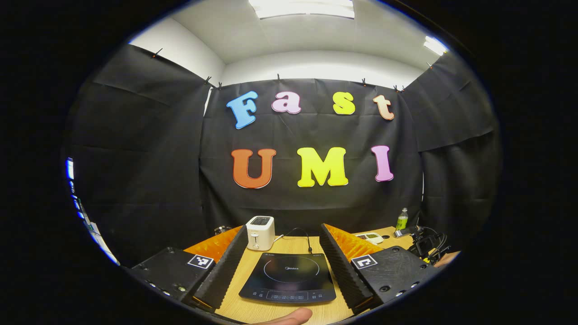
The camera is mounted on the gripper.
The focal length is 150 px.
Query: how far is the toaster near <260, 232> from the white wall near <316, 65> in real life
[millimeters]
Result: Straight line: 2002 millimeters.
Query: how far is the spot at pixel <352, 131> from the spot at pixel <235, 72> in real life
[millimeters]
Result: Straight line: 1952 millimeters.
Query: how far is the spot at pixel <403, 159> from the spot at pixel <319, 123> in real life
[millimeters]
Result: Straight line: 757 millimeters.
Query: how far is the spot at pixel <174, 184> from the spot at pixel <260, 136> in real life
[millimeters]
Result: Straight line: 710 millimeters.
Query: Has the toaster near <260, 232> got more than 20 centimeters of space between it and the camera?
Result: Yes.
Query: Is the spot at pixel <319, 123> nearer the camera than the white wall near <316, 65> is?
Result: Yes.
